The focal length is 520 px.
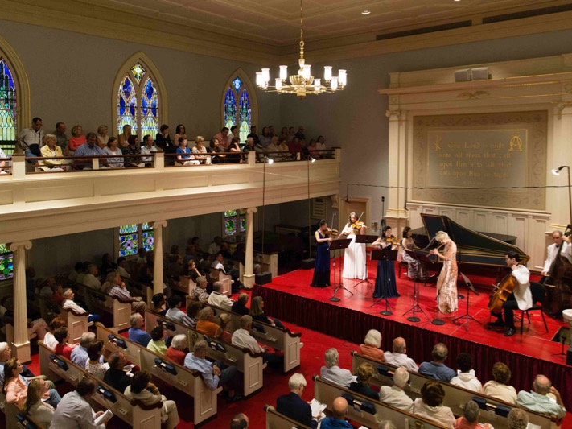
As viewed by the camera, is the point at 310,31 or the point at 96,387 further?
the point at 310,31

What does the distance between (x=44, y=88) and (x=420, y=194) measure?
1158cm

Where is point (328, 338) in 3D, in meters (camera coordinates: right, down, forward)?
(1.00, 2.90, 12.11)

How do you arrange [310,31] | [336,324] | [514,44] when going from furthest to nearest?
[310,31] → [514,44] → [336,324]

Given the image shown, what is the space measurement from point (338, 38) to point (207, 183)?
7.72 metres

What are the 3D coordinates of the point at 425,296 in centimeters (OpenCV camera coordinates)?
(342, 201, 1267)

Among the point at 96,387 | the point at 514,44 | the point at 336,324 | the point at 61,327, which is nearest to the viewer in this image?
the point at 96,387

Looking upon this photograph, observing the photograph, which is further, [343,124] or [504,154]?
[343,124]

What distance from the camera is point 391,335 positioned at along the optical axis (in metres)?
11.1

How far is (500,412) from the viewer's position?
7024 millimetres

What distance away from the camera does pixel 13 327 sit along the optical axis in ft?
35.3

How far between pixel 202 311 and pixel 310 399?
2.55m

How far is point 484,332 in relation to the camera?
1030 cm

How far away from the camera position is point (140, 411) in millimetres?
7121

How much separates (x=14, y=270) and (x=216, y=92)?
9811 mm

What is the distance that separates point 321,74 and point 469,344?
12249 millimetres

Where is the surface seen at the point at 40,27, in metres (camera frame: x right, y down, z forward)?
(-6.34, -4.82, 13.37)

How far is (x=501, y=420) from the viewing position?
23.3 ft

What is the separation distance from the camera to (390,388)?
733cm

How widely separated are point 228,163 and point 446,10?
7670mm

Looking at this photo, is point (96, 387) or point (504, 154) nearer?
point (96, 387)

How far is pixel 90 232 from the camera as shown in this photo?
15.1 meters

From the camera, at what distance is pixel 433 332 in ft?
33.9
